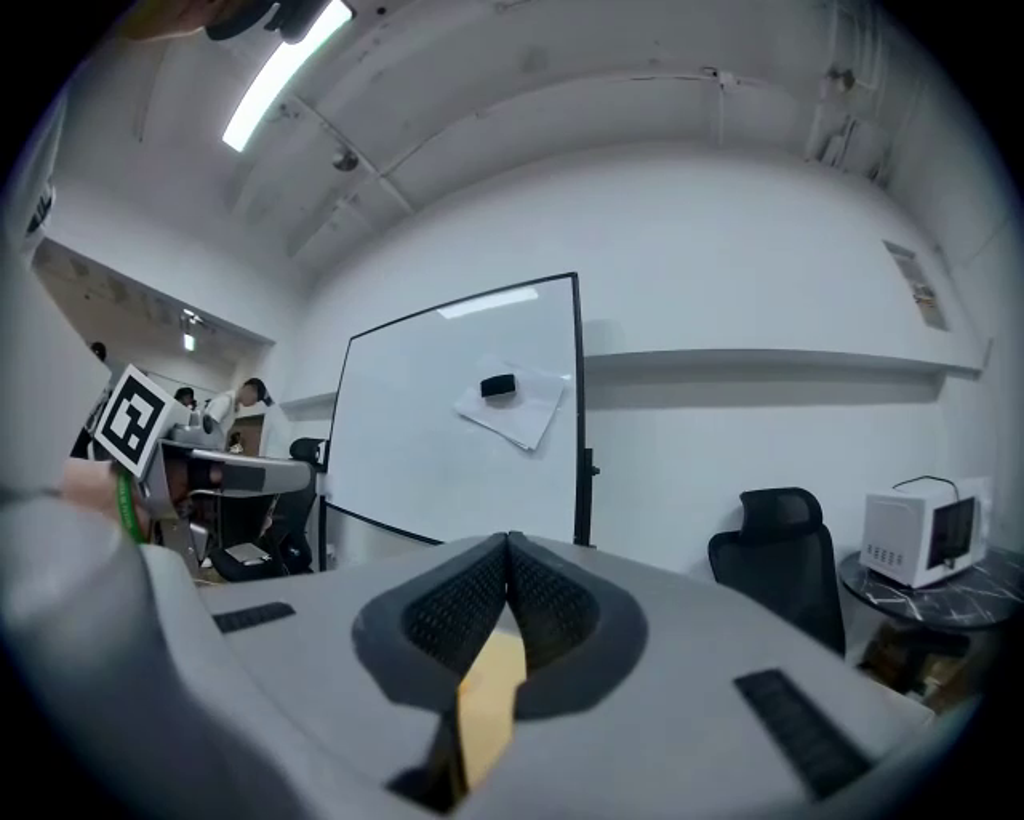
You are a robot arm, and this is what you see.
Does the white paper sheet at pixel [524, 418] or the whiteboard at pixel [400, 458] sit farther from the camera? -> The whiteboard, I'd say.
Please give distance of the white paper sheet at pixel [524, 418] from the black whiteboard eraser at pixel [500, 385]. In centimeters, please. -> Approximately 11.9 centimetres.
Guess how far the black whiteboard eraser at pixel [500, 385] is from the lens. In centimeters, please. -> I'd say 68.6 centimetres.
